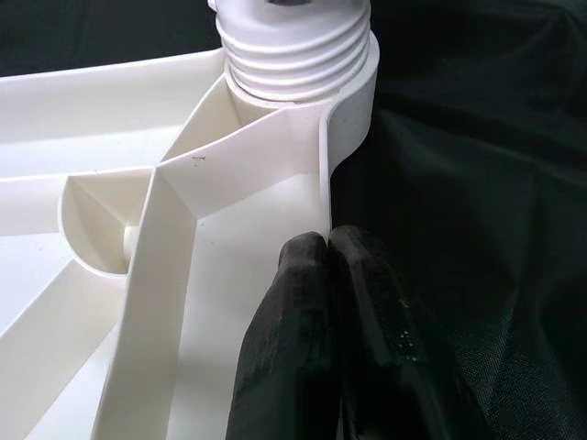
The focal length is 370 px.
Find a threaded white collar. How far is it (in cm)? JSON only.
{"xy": [294, 54], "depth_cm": 11.7}
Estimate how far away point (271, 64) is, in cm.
12.2
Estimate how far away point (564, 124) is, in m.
0.151
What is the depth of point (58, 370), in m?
0.132
